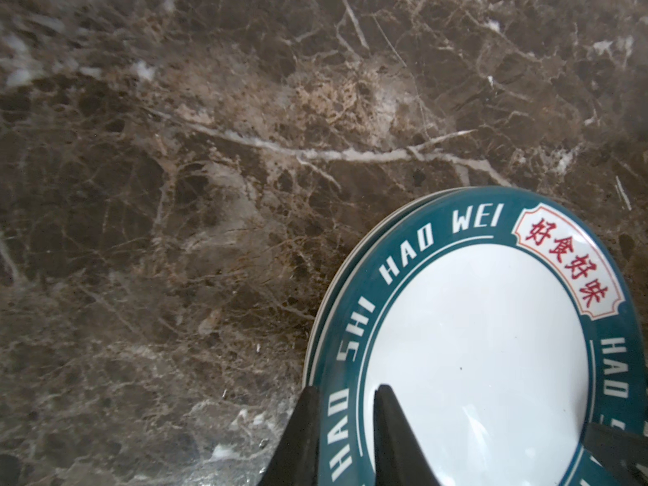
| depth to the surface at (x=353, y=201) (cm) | 14.6 |
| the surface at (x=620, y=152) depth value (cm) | 18.5 |
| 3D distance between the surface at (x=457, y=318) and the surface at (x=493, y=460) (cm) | 6.8 |
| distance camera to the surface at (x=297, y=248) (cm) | 13.9 |
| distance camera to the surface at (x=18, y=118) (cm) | 12.2 |
